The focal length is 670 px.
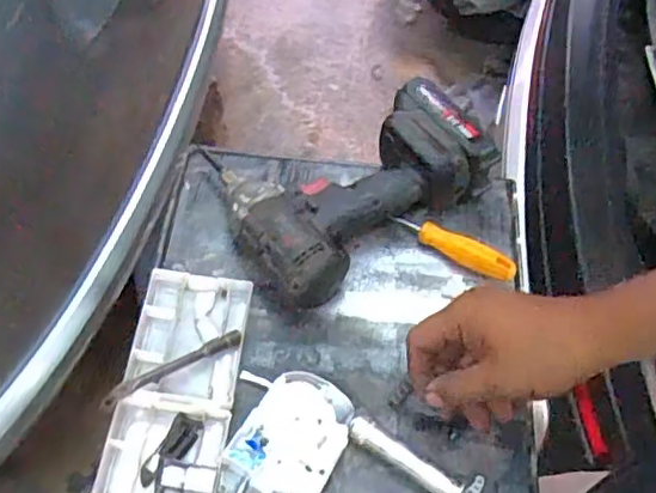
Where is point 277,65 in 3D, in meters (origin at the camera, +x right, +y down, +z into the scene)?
(-0.135, -0.488, 1.793)

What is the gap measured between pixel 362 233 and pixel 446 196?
0.281 feet

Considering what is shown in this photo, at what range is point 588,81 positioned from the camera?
1.312 meters

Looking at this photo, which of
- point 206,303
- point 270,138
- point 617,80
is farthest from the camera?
point 270,138

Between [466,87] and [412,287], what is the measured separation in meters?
1.325

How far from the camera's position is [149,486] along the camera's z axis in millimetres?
481

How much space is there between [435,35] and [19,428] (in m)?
1.456

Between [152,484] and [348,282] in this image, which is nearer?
[152,484]

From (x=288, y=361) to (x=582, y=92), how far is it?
102.0 cm

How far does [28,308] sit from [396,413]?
79.4 cm

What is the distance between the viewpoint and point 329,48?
1820mm

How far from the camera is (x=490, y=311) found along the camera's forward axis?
0.449 metres

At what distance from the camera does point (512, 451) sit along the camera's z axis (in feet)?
1.674

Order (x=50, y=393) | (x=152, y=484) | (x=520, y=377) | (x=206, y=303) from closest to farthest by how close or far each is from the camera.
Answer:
(x=520, y=377) → (x=152, y=484) → (x=206, y=303) → (x=50, y=393)

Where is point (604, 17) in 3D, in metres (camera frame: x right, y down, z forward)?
(0.526, -0.436, 1.264)

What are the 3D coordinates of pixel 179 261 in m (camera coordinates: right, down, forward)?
(-0.130, 0.013, 0.583)

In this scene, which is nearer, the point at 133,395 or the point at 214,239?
the point at 133,395

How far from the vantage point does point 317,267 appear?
52.6 cm

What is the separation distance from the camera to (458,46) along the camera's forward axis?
6.176ft

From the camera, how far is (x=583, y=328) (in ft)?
1.428

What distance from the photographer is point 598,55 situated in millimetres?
1296

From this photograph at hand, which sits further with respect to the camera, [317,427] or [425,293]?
[425,293]

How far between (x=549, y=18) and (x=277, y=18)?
2.372 feet
